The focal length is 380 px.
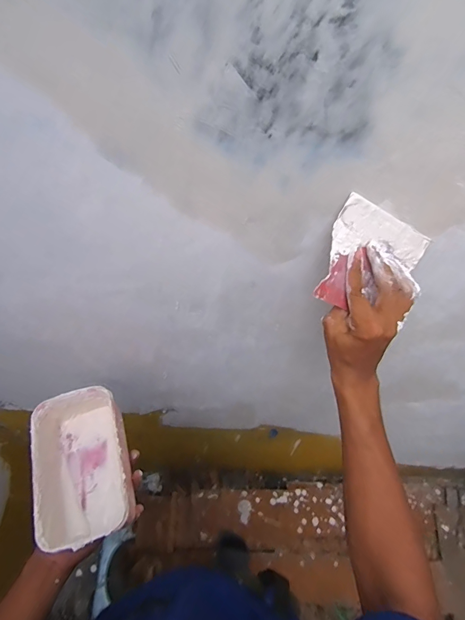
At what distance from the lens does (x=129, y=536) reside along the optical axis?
4.383ft

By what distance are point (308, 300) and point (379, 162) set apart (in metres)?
0.215

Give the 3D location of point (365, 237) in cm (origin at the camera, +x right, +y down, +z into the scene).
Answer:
(13.7, -7.5, 39.3)

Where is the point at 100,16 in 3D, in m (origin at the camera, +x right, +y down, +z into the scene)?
(-0.086, -0.191, 0.248)

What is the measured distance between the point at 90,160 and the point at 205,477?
1.354m

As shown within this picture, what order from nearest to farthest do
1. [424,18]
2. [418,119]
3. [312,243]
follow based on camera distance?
[424,18] < [418,119] < [312,243]

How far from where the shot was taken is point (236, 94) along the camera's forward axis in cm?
29.2

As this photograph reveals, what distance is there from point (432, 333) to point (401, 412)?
35.3cm

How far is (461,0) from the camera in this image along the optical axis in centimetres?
24.2

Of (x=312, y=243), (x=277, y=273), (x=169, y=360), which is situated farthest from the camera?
(x=169, y=360)

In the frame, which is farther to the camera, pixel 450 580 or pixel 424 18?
pixel 450 580

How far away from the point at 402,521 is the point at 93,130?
45.4cm

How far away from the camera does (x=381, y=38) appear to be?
26.1 cm

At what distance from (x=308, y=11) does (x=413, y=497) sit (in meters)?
1.819

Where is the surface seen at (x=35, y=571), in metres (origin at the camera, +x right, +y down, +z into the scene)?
(-0.244, 0.324, 0.472)

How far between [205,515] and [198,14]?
58.61 inches

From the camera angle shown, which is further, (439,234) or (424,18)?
(439,234)

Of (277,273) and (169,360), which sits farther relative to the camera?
(169,360)

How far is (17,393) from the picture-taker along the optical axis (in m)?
0.881

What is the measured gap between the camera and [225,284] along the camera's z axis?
1.631 ft

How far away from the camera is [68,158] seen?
0.331m

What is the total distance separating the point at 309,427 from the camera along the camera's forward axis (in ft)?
3.311

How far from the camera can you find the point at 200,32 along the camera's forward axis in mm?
257
